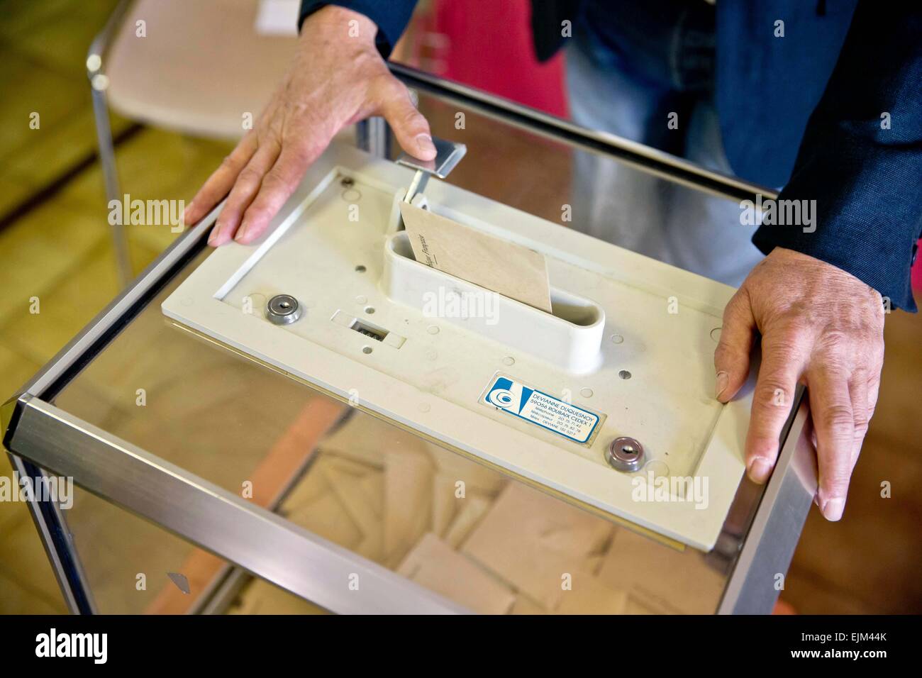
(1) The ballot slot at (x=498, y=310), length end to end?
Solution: About 14cm.
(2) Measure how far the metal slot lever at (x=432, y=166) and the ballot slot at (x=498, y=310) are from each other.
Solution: They're about 13cm apart.
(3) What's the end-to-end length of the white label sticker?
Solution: It comes to about 7cm.
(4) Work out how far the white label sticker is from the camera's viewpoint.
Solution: 87cm, roughly.
